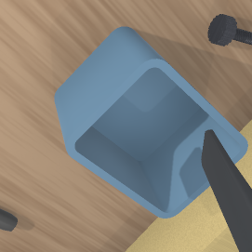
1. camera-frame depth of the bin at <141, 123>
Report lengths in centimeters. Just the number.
27.7
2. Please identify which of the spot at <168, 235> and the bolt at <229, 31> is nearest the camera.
bolt at <229, 31>
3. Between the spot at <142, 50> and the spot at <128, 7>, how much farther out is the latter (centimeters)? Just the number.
3.2
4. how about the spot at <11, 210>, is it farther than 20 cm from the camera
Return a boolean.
true
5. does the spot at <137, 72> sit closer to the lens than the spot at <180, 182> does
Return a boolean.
true
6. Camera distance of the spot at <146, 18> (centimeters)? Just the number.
24.1
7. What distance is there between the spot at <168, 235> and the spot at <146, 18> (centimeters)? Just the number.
17.0
